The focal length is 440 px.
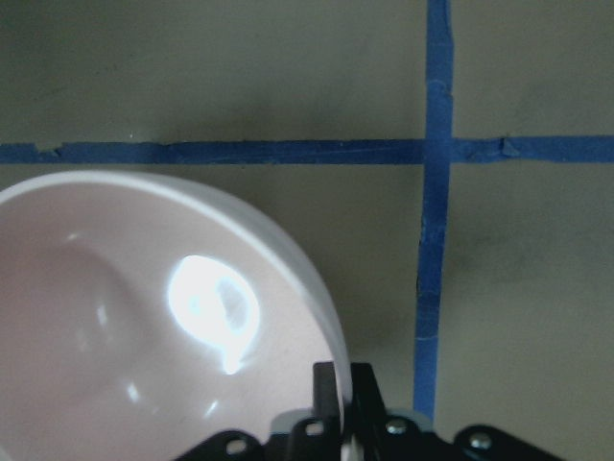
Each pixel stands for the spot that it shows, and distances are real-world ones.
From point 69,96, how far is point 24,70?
0.083 ft

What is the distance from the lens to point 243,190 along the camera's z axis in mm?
196

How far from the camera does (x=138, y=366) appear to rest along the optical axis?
0.697ft

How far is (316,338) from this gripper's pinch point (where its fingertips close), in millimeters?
31

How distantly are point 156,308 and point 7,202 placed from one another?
0.086 metres

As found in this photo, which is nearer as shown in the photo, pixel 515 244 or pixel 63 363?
pixel 515 244

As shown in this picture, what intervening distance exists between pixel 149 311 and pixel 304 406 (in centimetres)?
8.7

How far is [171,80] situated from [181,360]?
13.1cm

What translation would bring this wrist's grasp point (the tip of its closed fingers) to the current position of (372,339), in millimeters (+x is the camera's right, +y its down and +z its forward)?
(17, -9, 44)

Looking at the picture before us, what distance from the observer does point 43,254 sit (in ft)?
0.604

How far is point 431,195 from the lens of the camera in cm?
17.9

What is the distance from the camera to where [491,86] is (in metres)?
0.163

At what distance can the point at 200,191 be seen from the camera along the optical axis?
188 mm

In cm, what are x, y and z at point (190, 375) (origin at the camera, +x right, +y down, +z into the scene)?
(-5.9, 7.2, 21.5)

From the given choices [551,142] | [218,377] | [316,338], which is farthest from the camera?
[218,377]

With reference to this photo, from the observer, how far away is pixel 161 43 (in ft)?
0.608

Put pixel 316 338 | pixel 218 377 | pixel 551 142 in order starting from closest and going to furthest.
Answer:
pixel 551 142, pixel 316 338, pixel 218 377

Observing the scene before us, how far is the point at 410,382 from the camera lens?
0.206 m

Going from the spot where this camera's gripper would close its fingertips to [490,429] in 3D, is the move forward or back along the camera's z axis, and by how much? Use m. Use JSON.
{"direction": "back", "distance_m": 0.052}

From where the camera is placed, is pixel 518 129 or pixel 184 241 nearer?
pixel 518 129

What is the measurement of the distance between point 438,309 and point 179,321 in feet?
0.399

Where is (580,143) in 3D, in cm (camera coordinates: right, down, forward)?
(9.8, -3.1, 16.2)

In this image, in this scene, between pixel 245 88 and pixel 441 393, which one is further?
pixel 441 393

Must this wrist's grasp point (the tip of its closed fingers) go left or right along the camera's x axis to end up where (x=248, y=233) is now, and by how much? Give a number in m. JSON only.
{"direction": "left", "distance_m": 0.035}

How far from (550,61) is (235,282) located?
15.4 centimetres

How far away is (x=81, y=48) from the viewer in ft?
0.636

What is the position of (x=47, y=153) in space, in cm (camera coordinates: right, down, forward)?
(-12.8, -3.6, 21.3)
